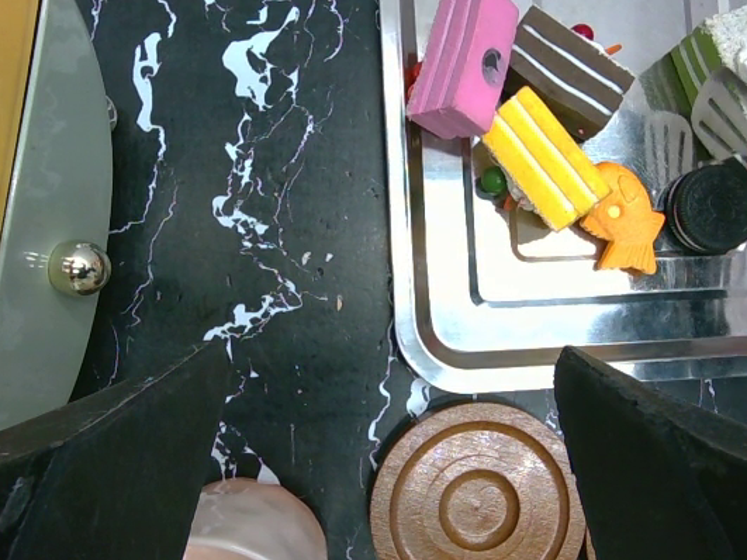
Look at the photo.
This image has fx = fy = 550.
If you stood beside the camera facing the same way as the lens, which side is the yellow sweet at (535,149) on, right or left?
Right
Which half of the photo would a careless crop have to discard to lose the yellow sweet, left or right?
Right
